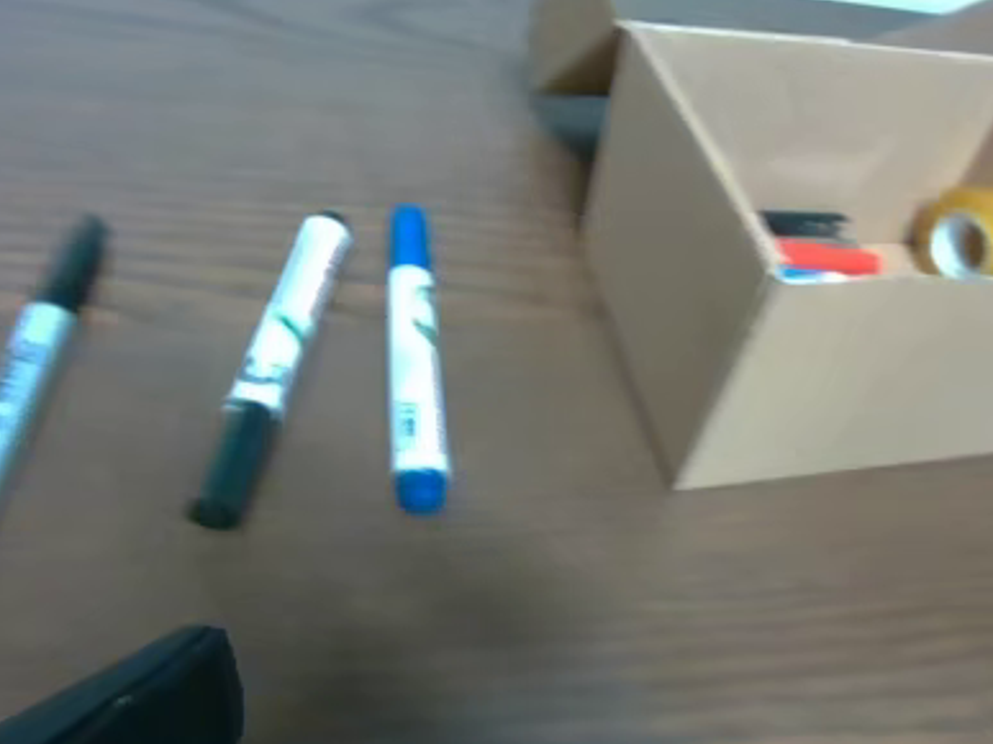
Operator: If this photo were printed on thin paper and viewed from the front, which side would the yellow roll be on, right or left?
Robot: Right
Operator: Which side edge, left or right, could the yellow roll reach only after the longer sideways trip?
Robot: Left
